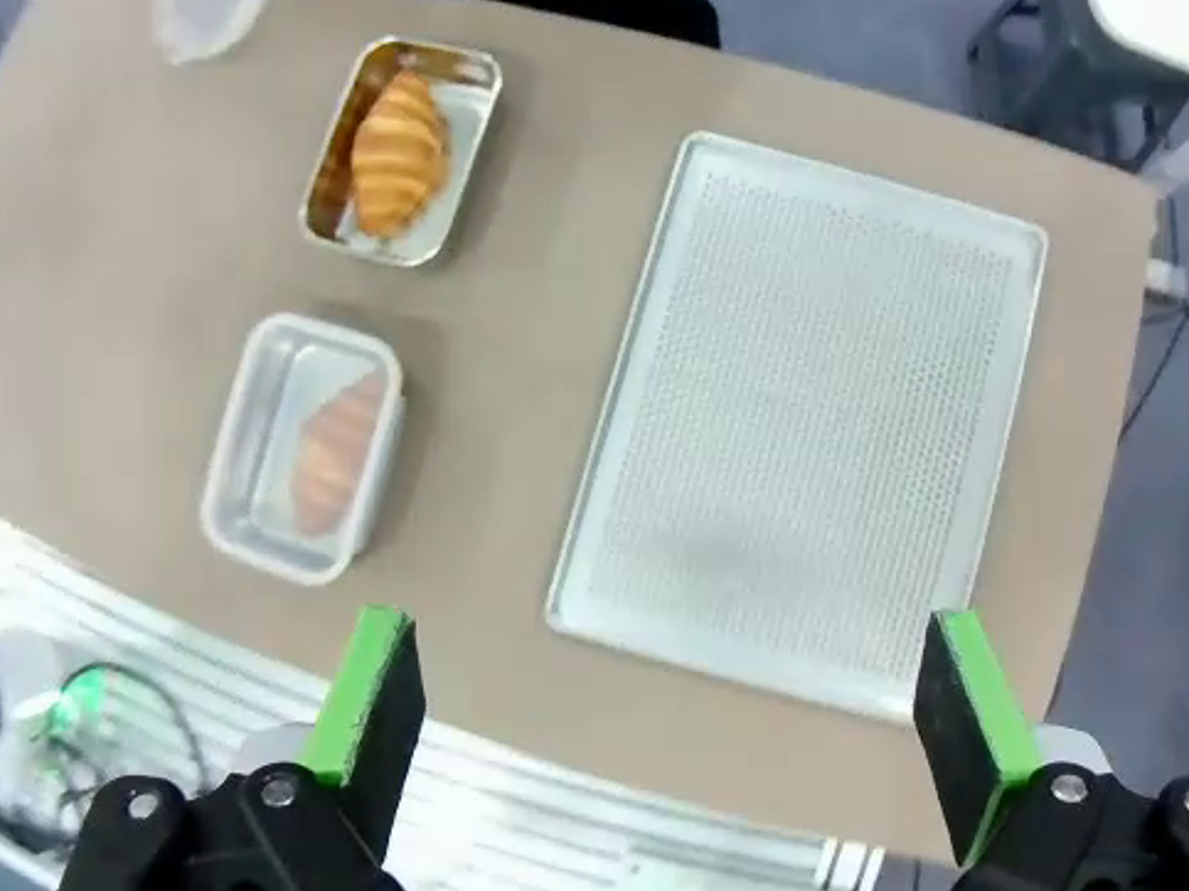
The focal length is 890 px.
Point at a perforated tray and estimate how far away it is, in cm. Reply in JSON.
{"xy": [786, 491], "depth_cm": 66.8}
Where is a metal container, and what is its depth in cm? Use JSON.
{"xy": [464, 75], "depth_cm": 70.6}
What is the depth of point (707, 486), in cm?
67.0
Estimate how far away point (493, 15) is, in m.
0.732
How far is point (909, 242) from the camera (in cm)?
69.2
